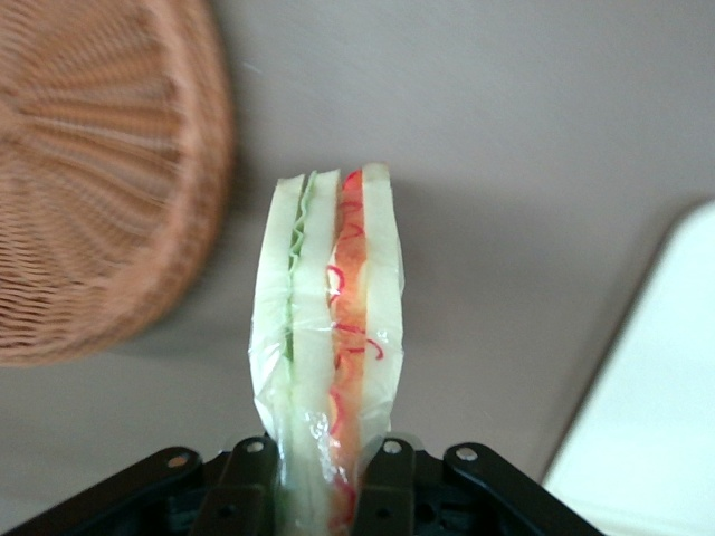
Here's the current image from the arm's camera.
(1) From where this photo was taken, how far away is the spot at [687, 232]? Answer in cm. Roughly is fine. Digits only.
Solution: 26
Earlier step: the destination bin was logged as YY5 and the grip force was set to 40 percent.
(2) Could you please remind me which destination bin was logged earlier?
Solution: The destination bin was logged as YY5.
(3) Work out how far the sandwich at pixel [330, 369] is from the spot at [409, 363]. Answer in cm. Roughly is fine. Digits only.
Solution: 19
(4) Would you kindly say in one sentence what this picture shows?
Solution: The picture shows a wrapped sandwich at a black gripper, above a grey surface with a woven wicker item and a pale object nearby.
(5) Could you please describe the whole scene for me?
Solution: A black gripper is at the bottom of the view, with a clear-wrapped sandwich with green and orange-red fillings standing between its jaws. Behind it is a plain grey surface, with part of a brown woven wicker item at the upper left and a pale, smooth object with a dark edge at the right.
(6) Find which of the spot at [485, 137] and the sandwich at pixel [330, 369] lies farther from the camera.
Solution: spot at [485, 137]
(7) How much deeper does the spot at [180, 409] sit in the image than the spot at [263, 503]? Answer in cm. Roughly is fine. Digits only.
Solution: 24
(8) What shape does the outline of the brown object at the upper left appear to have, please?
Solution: Round, with a curved edge
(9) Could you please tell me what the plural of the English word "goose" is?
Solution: The plural of "goose" is "geese".
